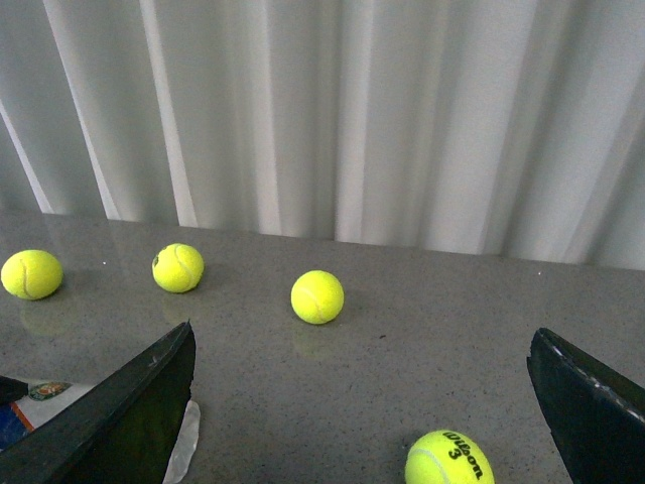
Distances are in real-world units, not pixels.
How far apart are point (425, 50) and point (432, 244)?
12.23 inches

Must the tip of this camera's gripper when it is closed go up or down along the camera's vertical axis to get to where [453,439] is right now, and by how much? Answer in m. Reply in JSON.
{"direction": "down", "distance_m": 0.128}

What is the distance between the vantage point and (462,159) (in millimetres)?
610

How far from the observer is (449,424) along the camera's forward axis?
1.304 feet

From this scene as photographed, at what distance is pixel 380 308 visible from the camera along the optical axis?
21.70 inches

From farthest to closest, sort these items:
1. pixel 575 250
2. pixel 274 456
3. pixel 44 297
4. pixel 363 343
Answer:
pixel 575 250
pixel 44 297
pixel 363 343
pixel 274 456

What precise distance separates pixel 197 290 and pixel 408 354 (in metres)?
0.306

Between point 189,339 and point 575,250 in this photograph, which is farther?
point 575,250

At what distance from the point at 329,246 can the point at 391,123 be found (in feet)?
0.742

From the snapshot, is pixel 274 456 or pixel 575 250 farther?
pixel 575 250

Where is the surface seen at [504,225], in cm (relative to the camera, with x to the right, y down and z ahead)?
(31.0, -3.7, 68.3)

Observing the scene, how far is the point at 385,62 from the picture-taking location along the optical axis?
54.5 cm

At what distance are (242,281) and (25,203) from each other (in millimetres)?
516

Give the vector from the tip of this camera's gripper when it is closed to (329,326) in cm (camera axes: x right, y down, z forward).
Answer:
(0.0, 7.9, 41.6)

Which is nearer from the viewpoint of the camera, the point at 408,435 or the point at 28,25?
the point at 408,435

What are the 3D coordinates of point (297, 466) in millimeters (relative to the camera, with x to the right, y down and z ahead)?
(-23, 198, 360)

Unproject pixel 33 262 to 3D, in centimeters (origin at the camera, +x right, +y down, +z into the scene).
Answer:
(-38.4, 2.1, 52.8)

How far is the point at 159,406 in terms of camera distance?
8.2 cm

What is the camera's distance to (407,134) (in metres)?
0.610

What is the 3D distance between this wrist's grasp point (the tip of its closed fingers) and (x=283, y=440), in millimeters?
327

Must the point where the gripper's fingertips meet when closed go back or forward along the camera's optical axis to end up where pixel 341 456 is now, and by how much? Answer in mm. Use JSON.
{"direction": "forward", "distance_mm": 268}

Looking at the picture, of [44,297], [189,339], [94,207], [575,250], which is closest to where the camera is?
[189,339]

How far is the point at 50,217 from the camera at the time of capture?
75.9 cm

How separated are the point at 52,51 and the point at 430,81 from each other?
0.564 metres

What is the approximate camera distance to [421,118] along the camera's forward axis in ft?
1.967

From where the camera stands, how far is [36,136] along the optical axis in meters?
0.680

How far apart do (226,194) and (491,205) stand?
451 mm
